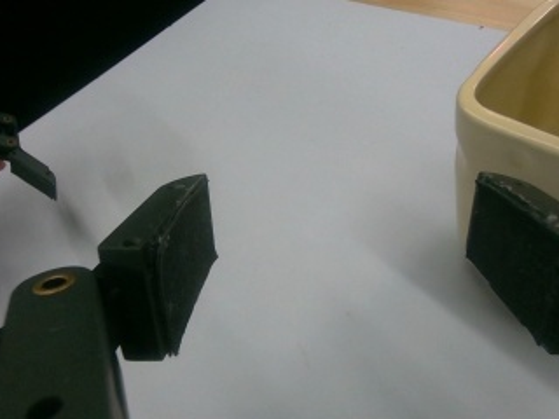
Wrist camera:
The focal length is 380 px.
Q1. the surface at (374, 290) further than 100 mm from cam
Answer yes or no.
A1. Yes.

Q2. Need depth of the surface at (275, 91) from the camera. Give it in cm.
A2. Approx. 36.8 cm.

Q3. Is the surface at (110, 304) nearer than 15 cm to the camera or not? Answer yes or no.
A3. Yes.

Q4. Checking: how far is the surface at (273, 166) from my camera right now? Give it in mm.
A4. Approx. 308 mm.

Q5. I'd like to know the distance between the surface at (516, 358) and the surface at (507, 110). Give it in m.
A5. Approx. 0.114 m.

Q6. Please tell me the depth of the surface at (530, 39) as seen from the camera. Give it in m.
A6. Approx. 0.136 m.

